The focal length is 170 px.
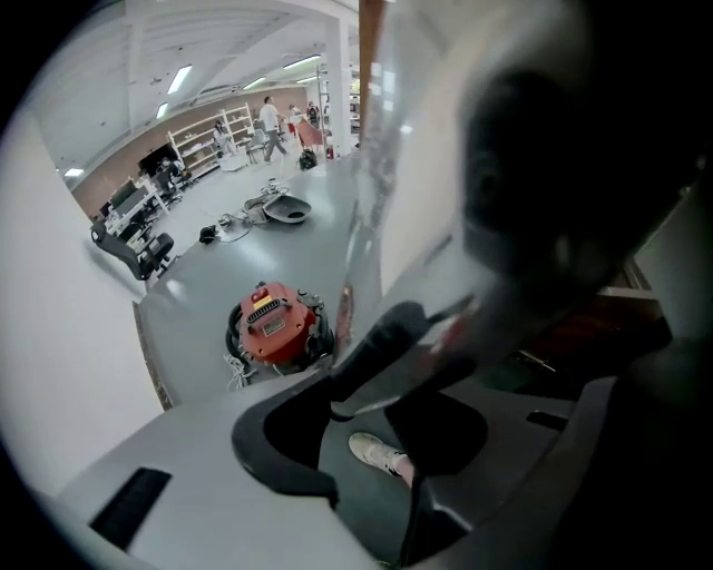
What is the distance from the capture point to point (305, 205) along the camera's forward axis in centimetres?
142.9

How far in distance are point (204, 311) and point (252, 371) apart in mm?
598

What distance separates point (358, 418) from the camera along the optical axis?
2.103ft

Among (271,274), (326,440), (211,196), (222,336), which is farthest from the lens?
(211,196)

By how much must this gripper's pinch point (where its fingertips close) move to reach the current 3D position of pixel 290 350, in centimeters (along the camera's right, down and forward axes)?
(-18.5, 11.6, 30.7)

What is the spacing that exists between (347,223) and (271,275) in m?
0.762

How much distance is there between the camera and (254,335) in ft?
1.366

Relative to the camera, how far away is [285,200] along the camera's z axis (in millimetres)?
1474

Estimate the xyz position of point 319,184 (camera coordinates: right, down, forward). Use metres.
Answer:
(-0.475, -1.304, 1.920)

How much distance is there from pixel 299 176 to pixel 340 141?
1016 mm

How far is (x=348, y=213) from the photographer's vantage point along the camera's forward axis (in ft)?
4.909

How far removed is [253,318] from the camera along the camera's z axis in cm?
40.7

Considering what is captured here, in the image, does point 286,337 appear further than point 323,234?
No

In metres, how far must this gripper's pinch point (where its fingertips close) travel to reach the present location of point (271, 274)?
1.153

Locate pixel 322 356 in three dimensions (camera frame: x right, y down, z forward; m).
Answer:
(-0.096, 0.198, 0.451)

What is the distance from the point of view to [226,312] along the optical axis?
3.007ft

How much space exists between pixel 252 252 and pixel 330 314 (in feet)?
2.876

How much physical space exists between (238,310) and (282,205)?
1.186 meters

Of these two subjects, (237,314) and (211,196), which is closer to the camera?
(237,314)

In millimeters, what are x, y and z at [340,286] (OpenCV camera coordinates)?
(-100, -1, 1025)

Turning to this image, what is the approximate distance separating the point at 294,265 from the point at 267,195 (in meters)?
1.147

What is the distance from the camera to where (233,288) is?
1.020 m

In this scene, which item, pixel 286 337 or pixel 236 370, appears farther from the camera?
pixel 236 370

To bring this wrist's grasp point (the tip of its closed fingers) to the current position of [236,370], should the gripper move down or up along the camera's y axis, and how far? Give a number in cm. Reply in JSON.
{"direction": "down", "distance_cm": 36.8}

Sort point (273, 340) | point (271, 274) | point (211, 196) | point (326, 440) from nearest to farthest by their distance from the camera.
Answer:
point (273, 340), point (326, 440), point (271, 274), point (211, 196)

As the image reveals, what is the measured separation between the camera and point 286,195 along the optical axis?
4.764 feet
